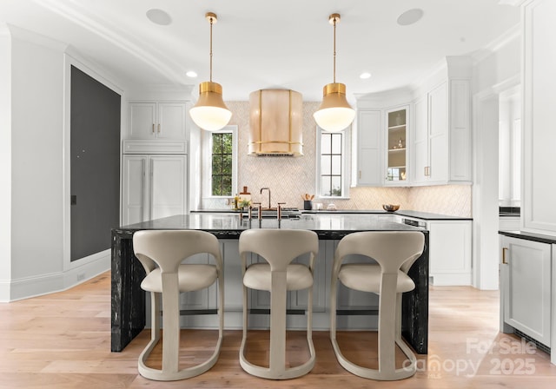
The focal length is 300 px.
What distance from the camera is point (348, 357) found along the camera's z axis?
2.07 m

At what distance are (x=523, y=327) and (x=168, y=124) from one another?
489cm

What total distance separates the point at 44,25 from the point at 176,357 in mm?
3443

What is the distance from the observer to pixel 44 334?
2.39 m

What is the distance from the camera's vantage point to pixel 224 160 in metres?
5.48

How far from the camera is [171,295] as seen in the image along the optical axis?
1807 millimetres

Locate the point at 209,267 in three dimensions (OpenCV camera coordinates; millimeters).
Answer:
(-484, 515, 2146)

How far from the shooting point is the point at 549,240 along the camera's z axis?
81.7 inches

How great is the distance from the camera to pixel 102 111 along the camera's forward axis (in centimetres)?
422

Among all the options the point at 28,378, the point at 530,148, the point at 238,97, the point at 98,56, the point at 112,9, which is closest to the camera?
the point at 28,378

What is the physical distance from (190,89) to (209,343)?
3829 millimetres

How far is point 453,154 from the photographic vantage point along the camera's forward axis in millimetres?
3795

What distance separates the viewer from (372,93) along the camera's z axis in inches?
194

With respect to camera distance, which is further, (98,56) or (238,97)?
(238,97)

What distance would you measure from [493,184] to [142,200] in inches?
190

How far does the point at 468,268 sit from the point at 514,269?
5.10 feet

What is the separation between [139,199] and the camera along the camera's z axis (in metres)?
4.72

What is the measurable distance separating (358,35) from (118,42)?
265cm

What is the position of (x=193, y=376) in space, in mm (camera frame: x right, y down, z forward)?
(-515, 1106, 1838)

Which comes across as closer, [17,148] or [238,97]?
[17,148]

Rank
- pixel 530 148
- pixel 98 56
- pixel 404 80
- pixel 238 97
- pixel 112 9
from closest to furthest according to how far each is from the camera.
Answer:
pixel 530 148 < pixel 112 9 < pixel 98 56 < pixel 404 80 < pixel 238 97

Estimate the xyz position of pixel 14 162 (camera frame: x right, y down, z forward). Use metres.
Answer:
(-2.74, -0.33, 3.14)

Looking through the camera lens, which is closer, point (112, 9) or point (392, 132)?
point (112, 9)
